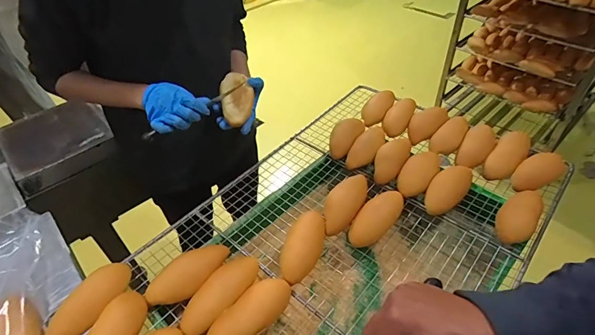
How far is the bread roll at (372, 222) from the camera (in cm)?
67.2
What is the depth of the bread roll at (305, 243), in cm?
63.1
